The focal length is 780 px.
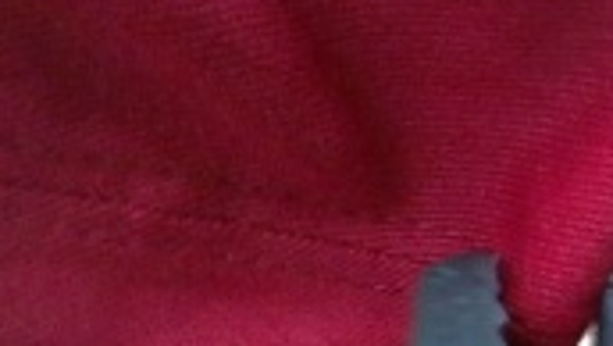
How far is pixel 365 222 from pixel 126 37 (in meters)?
0.041

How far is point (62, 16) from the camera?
0.320 ft

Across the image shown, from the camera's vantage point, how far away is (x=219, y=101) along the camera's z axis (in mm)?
102

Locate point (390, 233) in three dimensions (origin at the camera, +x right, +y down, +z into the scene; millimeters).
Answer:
(13, 9, 116)

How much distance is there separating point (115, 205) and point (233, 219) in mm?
15

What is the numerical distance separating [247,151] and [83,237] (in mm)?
26

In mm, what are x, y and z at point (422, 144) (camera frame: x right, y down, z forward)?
(16, -4, 106)

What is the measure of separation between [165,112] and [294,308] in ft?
0.116

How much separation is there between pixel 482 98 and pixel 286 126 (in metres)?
0.025

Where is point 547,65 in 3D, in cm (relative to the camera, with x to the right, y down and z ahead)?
(2.9, -1.3, 9.2)

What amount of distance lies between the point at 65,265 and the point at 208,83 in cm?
3.5

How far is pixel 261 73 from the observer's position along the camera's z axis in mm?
100

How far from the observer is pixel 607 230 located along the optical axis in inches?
3.60

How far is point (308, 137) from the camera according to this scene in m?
0.105

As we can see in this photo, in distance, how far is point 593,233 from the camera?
0.302 ft

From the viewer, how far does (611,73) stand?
88 mm

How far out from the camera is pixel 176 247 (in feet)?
0.380

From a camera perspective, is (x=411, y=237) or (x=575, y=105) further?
(x=411, y=237)

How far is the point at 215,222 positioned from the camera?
0.115 meters
